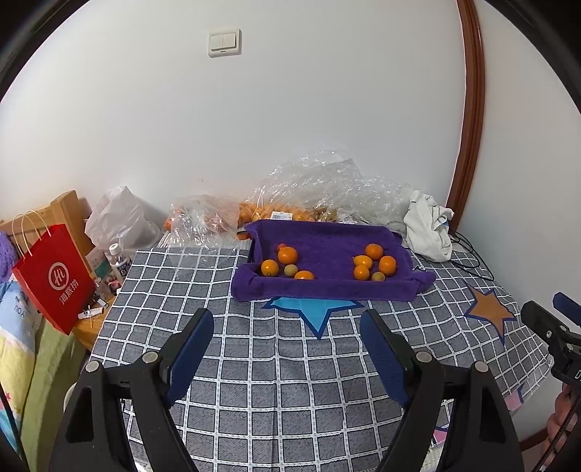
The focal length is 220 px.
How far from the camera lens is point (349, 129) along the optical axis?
1.796 ft

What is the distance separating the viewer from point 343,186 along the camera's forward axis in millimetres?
601

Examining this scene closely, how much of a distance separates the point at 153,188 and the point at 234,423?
68.6cm

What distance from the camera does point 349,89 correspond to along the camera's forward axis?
0.477 metres

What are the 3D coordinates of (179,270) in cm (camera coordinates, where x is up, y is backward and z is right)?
(-3.8, -43.2, -22.8)

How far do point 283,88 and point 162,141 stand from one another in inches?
14.94

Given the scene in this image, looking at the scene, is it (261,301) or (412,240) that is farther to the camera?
(412,240)

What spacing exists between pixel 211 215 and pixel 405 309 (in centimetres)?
46.7

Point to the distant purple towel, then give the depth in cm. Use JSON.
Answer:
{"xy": [327, 251], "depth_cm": 50.2}

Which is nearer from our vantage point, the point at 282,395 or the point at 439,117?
the point at 282,395

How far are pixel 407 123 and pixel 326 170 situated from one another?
312 millimetres

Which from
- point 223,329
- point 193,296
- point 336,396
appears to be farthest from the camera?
point 193,296

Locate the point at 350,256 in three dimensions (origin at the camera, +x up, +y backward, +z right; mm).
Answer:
(-9, -487, 143)

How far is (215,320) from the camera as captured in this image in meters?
0.340

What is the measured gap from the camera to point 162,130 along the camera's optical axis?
0.509 meters

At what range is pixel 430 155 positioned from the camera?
58.3 cm

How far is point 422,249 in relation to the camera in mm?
475

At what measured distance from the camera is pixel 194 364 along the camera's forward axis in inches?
3.27
